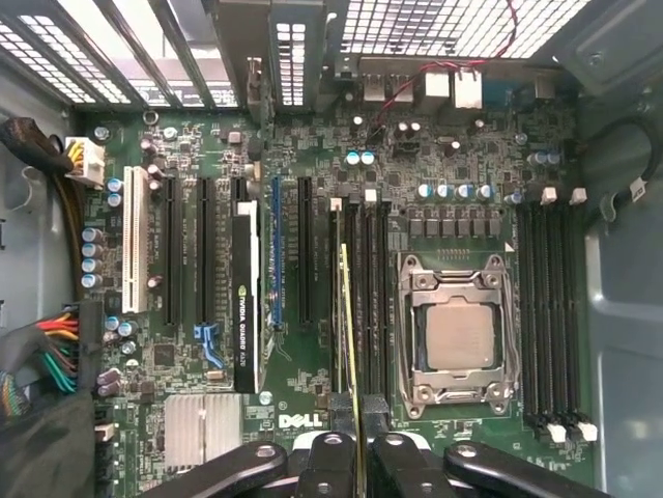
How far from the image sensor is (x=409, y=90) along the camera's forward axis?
25.3 centimetres

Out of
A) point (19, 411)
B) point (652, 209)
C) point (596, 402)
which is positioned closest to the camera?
point (19, 411)

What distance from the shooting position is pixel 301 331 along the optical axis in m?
0.257

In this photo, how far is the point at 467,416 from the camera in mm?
261

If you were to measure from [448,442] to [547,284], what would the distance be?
0.121 metres

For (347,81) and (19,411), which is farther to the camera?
(347,81)

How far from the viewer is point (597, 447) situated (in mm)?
263

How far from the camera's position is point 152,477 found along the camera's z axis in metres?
0.246

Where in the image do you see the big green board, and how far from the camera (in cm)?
(186, 157), 25.7 cm

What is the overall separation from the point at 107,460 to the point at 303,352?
133mm

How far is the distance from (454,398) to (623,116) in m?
0.195

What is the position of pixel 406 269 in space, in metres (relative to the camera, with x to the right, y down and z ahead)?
(0.049, 0.009, 0.262)

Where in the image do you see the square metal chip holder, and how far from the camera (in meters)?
[456, 336], 0.256 meters

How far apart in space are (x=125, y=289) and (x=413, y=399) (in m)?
0.184

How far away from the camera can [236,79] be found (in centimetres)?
21.3

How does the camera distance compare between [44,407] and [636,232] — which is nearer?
[44,407]

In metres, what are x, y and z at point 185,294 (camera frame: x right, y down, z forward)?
(-0.088, 0.024, 0.252)

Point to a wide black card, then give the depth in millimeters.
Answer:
(246, 301), 186 millimeters

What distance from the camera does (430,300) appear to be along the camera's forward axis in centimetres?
25.7

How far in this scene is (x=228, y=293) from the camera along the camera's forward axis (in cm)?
25.3
